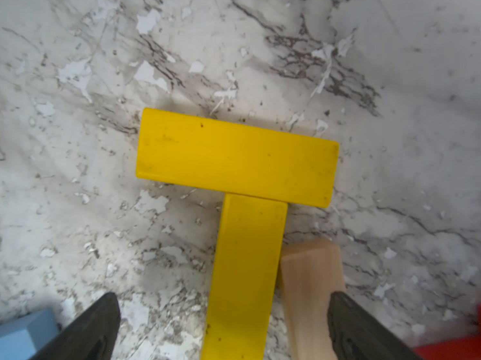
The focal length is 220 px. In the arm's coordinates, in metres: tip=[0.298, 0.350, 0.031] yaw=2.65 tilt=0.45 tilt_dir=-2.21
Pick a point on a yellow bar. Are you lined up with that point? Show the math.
Yellow bar: at (246, 260)
Where the gripper would land: (218, 298)
Gap right in the image ≈ 0.013 m
Gap up in the image ≈ 0.017 m
Image right, in the arm's axes = (cos(yaw), sin(yaw)) = (cos(2.65), sin(2.65)) = (-0.882, 0.472)
Image up, in the arm's axes = (-sin(yaw), cos(yaw)) = (-0.472, -0.882)
Move = gap right × image right + gap up × image up = 0.013 × (-0.882, 0.472) + 0.017 × (-0.472, -0.882) = (-0.019, -0.009) m
New position = tip + move = (0.298, 0.350) + (-0.019, -0.009) = (0.279, 0.341) m
Length of the move = √((-0.019)² + (-0.009)²) = 0.021 m
Lined up (within 0.02 m)? 0.021 ≥ 0.02, so no
